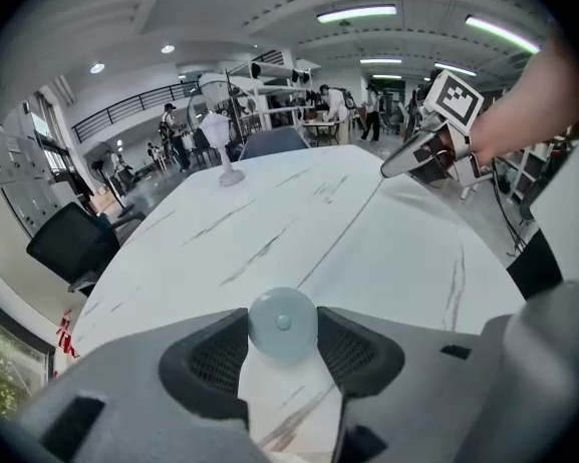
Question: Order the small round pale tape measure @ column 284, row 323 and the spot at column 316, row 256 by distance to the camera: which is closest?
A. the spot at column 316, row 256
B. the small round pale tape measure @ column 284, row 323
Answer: B

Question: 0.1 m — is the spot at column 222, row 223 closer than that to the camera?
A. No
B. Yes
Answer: A

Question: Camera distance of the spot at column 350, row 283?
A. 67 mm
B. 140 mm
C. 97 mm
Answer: B

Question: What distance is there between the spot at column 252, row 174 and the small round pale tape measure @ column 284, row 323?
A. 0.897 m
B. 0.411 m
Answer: B

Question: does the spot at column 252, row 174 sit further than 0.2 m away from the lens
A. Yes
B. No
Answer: A

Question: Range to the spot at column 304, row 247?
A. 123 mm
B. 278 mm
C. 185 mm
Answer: C

